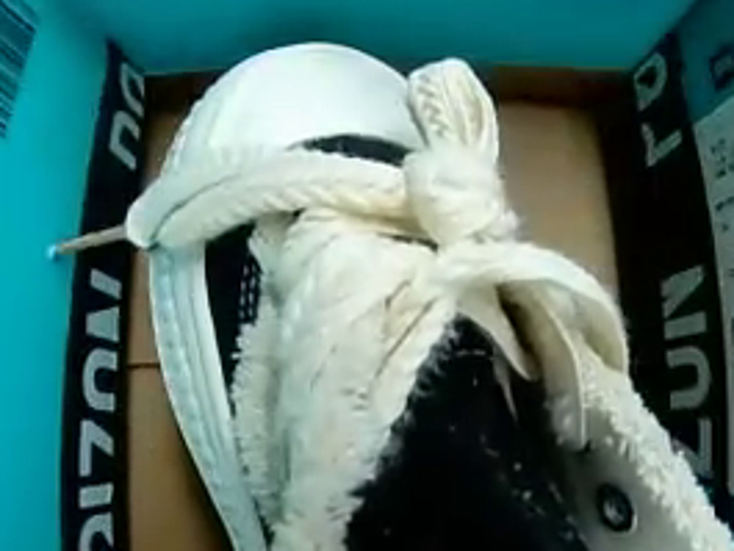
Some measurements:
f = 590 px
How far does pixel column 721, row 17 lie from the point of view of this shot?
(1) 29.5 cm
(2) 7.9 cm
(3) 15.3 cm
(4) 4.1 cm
(3) 15.3 cm
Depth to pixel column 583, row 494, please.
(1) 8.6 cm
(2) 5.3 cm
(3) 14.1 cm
(1) 8.6 cm
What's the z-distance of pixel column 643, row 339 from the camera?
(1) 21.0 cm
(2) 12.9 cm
(1) 21.0 cm
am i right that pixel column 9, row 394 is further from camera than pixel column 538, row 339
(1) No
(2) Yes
(2) Yes
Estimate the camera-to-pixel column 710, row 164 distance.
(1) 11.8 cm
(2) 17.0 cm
(2) 17.0 cm
